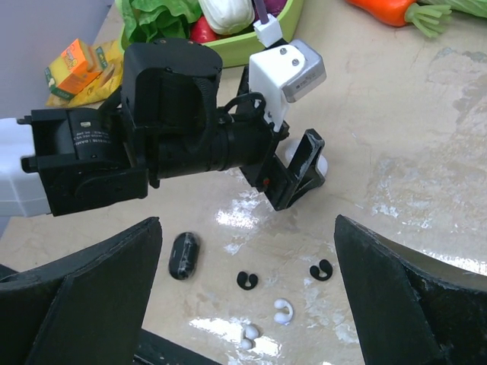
> What advance is still needed to bring the fingertips level with the white earbud near (283, 318)? Measure in cm.
2.4 cm.
> How far sideways must you move the gripper to be aligned with the white earbud near (283, 318)? Measure in cm.
4.1 cm to the right.
